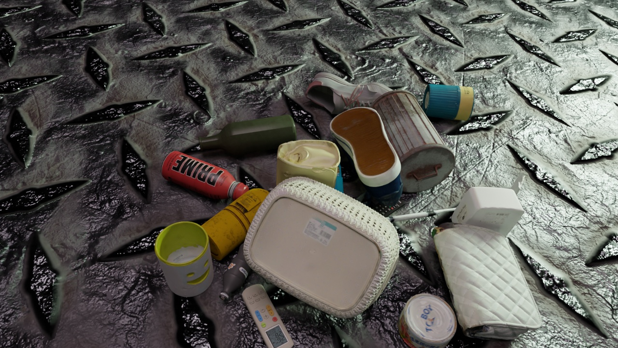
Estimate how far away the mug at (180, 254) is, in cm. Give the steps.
Opposite edges: (184, 221), (184, 297)
Actual size ≈ 12.4 cm
Apparent size = 297 - 221 = 76 px
Focal length ≈ 440 px
Distance = focal length × actual size / apparent size = 440 × 12.4 / 76 = 71.8 cm
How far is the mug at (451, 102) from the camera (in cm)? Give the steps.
Opposite edges: (422, 102), (474, 102)
Actual size ≈ 12.7 cm
Apparent size = 474 - 422 = 52 px
Distance = focal length × actual size / apparent size = 440 × 12.7 / 52 = 107.5 cm
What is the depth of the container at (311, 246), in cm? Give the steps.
Opposite edges: (257, 210), (388, 281)
Actual size ≈ 23.6 cm
Apparent size = √((388 - 257)² + (281 - 210)²) = 149 px
Distance = focal length × actual size / apparent size = 440 × 23.6 / 149 = 69.7 cm
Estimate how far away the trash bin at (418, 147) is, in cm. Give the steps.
Opposite edges: (395, 89), (432, 187)
Actual size ≈ 22.2 cm
Apparent size = √((432 - 395)² + (187 - 89)²) = 105 px
Distance = focal length × actual size / apparent size = 440 × 22.2 / 105 = 93.0 cm
